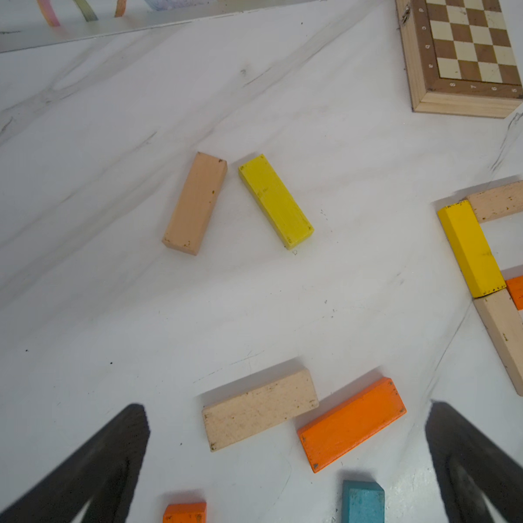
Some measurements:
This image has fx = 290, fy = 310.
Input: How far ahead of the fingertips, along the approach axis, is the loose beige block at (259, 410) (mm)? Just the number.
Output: 91
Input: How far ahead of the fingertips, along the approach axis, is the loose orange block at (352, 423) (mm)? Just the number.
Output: 91
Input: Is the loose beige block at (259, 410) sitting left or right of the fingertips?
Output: left
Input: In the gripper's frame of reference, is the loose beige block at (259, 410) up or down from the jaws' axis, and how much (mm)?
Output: down by 118
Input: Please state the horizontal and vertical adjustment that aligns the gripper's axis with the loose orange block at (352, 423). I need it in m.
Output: right by 0.051, down by 0.132
